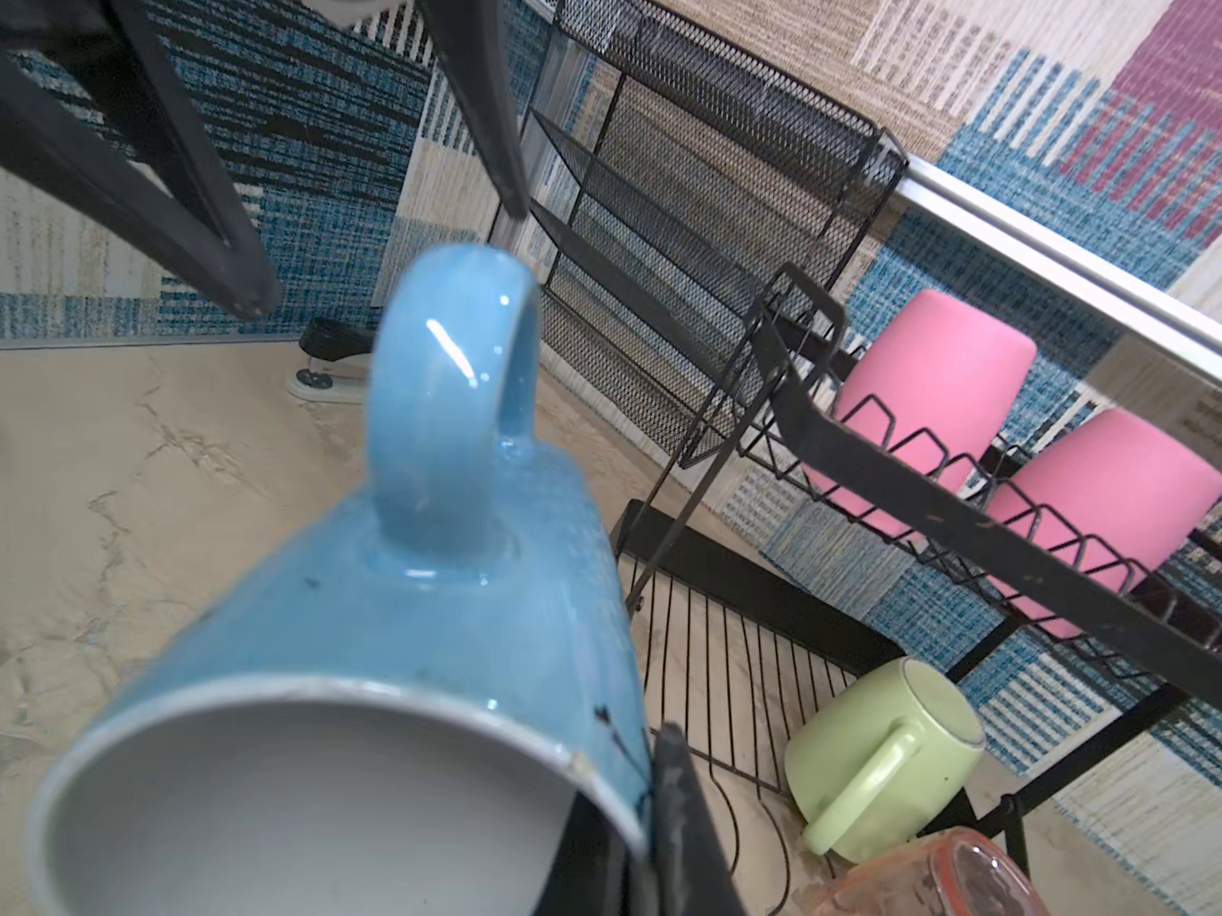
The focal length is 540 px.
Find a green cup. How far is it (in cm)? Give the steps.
Pixel: (885, 755)
Edge pixels: (808, 821), (962, 695)
Size in pixels = sqrt((962 - 808)^2 + (821 - 695)^2) = 199 px
Actual size: about 12.3 cm
Depth = focal length * actual size / size in pixels = 540 * 12.3 / 199 = 33.4 cm
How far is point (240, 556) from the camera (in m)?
0.326
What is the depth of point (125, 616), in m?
0.271
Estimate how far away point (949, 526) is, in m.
0.199
